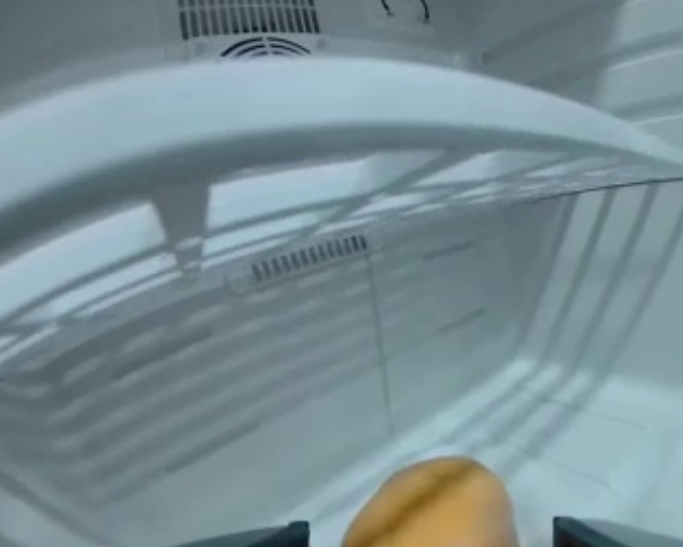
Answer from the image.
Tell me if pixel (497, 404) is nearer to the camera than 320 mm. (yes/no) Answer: Yes
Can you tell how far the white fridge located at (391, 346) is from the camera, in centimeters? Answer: 22.5 cm
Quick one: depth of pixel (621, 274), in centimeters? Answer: 18.4 cm
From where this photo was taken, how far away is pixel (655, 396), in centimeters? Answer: 15.8 cm
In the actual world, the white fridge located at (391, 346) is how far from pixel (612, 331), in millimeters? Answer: 176 mm
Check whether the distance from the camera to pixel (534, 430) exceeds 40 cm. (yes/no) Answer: No
